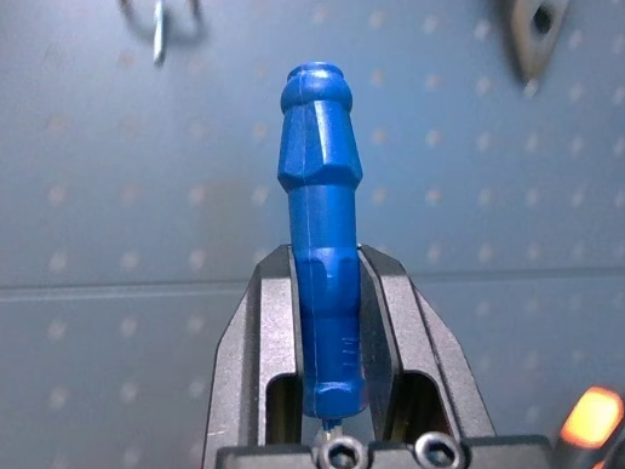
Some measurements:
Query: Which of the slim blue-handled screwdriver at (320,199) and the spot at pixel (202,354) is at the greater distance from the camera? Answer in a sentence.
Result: The spot at pixel (202,354) is more distant.
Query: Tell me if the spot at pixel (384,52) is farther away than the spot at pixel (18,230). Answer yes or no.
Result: yes
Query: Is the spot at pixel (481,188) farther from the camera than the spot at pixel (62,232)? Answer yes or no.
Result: yes
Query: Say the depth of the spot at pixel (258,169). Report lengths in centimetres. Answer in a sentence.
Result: That's 19.0 centimetres.
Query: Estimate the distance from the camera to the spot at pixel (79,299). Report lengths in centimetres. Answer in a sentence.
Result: The depth is 17.6 centimetres.
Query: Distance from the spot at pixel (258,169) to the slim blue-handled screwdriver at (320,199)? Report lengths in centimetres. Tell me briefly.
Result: Around 7.7 centimetres, point to point.
